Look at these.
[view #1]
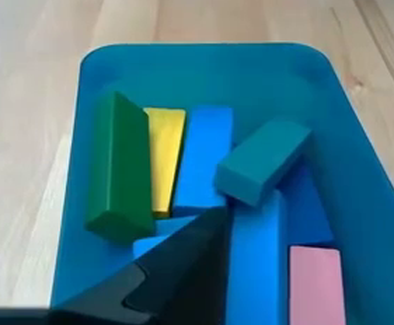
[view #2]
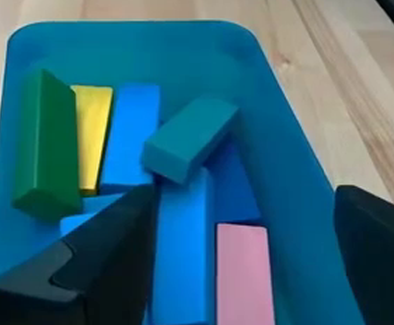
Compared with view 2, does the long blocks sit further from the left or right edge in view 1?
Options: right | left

left

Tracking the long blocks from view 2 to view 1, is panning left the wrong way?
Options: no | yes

yes

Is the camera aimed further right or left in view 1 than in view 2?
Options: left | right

left

